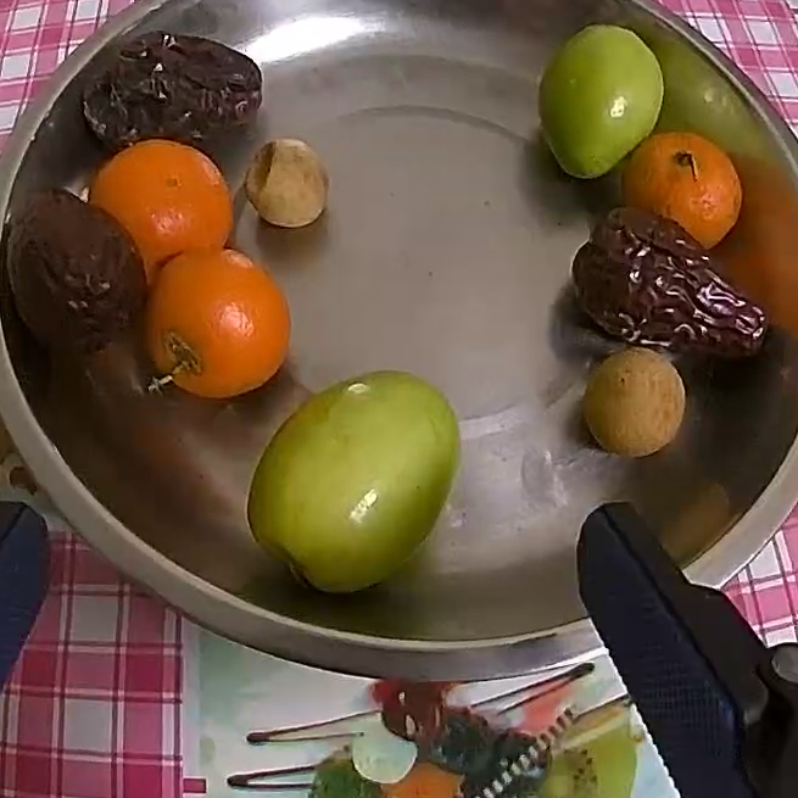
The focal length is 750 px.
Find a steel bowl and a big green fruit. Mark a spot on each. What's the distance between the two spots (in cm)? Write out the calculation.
Steel bowl: at (794, 251), depth ≈ 17.6 cm
Big green fruit: at (356, 483), depth ≈ 14.4 cm
Difference in the image plane ≈ 13.6 cm
Depth difference = 17.6 − 14.4 = 3.2 cm
Distance = √(difference in the image plane² + depth difference²) = √(13.6² + 3.2²) = 14.0 cm
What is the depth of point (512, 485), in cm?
17.6
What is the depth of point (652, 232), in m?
0.177
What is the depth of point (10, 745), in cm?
14.3
